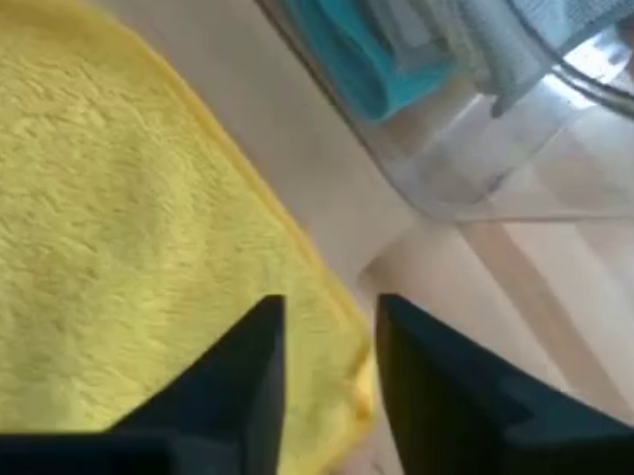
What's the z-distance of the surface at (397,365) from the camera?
9.2 centimetres
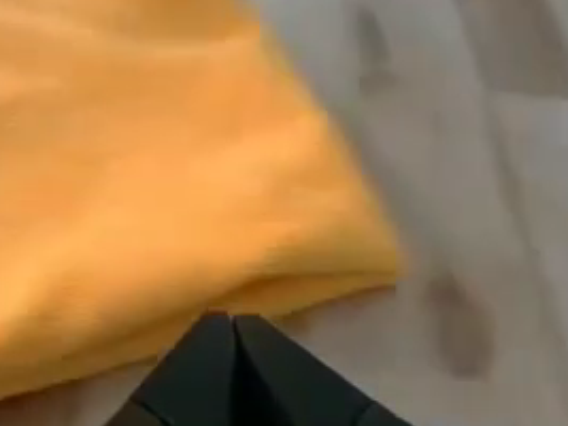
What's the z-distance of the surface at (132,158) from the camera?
21.7 centimetres
